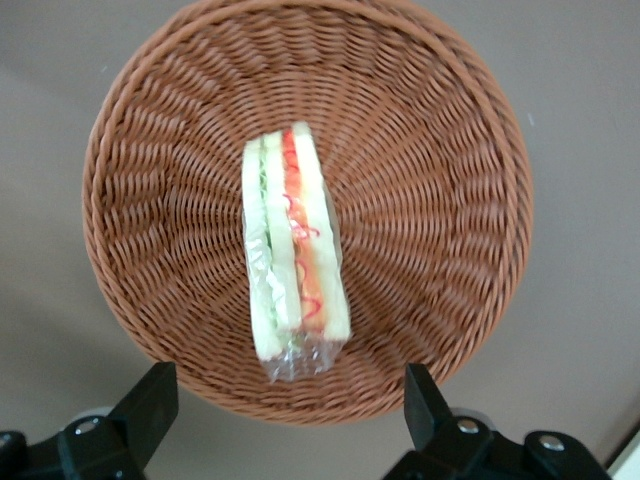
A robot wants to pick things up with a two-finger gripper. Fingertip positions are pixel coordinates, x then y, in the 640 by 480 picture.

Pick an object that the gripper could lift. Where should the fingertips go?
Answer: [[230, 261], [359, 240]]

